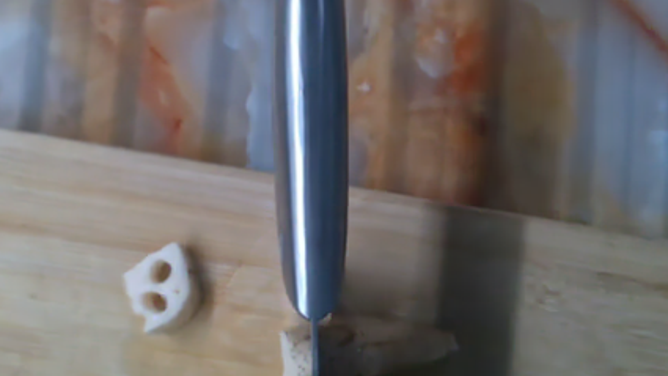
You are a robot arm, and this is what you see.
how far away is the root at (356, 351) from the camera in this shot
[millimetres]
Around 246 mm
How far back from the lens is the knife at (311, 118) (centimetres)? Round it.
Around 16 cm
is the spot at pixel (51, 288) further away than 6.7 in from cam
Yep
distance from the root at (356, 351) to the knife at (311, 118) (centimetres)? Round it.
Around 11 cm
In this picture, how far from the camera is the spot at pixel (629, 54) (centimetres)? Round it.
Around 32 cm
